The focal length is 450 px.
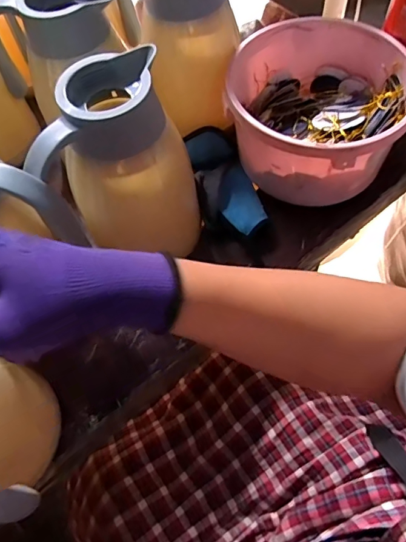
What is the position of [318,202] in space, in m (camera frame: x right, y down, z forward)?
(0.146, -0.087, 0.569)

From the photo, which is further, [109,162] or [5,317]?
[109,162]

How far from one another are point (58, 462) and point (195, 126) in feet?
1.423

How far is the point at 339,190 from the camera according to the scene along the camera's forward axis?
0.551 meters

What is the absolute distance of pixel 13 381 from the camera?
1.293ft

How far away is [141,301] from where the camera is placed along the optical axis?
0.263m

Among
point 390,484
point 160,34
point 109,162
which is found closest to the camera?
point 109,162

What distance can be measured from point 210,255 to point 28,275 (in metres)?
0.344

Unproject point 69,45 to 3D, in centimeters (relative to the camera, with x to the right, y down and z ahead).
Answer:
(-15.2, -25.7, 50.2)

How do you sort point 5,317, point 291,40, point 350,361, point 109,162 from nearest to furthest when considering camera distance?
point 5,317 → point 350,361 → point 109,162 → point 291,40

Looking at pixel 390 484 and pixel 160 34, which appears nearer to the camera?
pixel 390 484

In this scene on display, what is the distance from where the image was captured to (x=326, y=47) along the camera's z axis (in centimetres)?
60.6

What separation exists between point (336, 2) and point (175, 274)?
0.816 meters

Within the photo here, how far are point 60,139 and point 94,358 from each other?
244 mm

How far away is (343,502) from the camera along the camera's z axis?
495mm

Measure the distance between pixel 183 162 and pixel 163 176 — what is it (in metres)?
0.037

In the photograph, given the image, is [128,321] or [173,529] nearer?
[128,321]

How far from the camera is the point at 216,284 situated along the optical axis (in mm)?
277

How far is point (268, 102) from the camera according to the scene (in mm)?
636

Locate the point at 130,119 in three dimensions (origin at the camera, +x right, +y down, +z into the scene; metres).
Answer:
(-0.064, -0.133, 0.390)

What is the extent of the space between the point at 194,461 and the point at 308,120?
0.464m

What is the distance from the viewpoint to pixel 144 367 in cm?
50.5

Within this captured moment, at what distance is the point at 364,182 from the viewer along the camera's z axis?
1.803 feet
